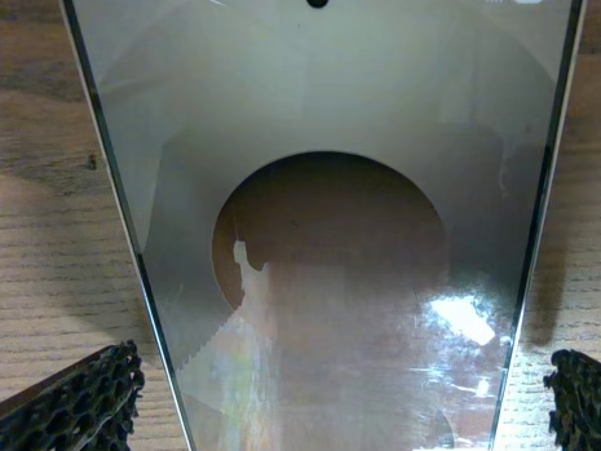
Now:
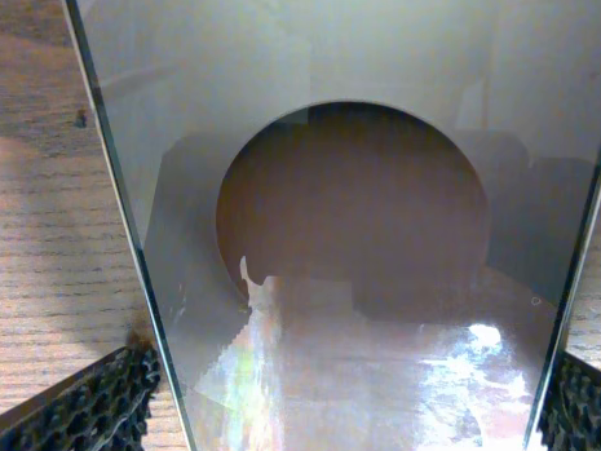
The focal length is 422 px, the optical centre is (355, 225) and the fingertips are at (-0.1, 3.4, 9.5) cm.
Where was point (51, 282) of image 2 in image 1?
[64, 304]
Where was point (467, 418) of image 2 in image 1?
[438, 418]
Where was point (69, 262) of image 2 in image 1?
[80, 286]
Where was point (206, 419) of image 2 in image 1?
[203, 424]
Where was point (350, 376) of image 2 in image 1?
[336, 381]
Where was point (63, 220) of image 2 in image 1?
[76, 249]
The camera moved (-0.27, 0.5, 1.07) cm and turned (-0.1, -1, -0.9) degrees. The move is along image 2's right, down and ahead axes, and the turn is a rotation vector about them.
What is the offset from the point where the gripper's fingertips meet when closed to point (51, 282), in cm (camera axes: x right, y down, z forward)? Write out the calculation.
In image 1: (64, 304)
Lens distortion: small
With the camera's turn undone = (64, 304) rotated by (0.1, 1, 0.9) degrees = (74, 298)
Parallax in x = 74 - 51 = 23 px
Pixels from centre = 74 - 355 = -281 px
Depth = (focal length · move right - pixels from centre · move ahead) / parallax = (422 · (-0.27) - (-281) · 1.07) / 23 = (-113.94 - (-300.67)) / 23 = 186.73 / 23 = 8.1 cm
Right of the camera = (x - centre x) · depth / focal length = (51 - 355) · 8.1 / 422 = -5.8 cm
Down from the camera = (y - centre y) · depth / focal length = (282 - 225) · 8.1 / 422 = 1.1 cm
Offset = (right, down, depth) - fingertips = (-5.8, 1.1, 8.1) - (-0.1, 3.4, 9.5) = (-5.7, -2.3, -1.4) cm
Between the fingers? no
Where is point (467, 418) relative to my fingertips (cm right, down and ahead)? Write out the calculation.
In image 1: (438, 418)
Lens distortion: small
With the camera's turn undone = (438, 418) rotated by (0.1, 1, 0.9) degrees = (443, 419)
Parallax in x = 443 - 467 = -24 px
Pixels from centre = 443 - 355 = 88 px
Depth = (focal length · move right - pixels from centre · move ahead) / parallax = (422 · (-0.27) - 88 · 1.07) / (-24) = (-113.94 - 94.16) / (-24) = -208.1 / (-24) = 8.7 cm
Right of the camera = (x - centre x) · depth / focal length = (467 - 355) · 8.7 / 422 = 2.3 cm
Down from the camera = (y - centre y) · depth / focal length = (418 - 225) · 8.7 / 422 = 4.0 cm
Offset = (right, down, depth) - fingertips = (2.3, 4.0, 8.7) - (-0.1, 3.4, 9.5) = (2.4, 0.6, -0.8) cm
Between the fingers? maybe
